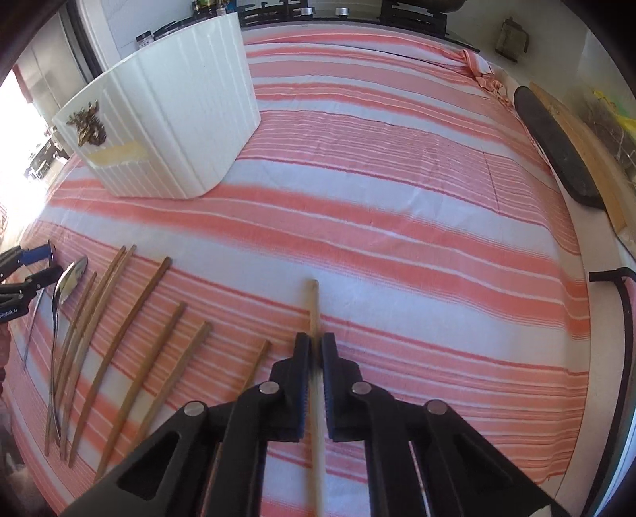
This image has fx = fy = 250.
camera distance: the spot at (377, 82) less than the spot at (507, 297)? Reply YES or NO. NO
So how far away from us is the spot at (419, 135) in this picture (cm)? 18.3
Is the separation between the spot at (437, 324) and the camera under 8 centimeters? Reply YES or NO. NO
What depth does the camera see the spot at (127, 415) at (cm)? 10.6
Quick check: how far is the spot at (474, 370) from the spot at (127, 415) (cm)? 21.8
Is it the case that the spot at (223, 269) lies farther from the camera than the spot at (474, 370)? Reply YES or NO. YES
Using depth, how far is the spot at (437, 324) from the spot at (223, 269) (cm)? 13.0
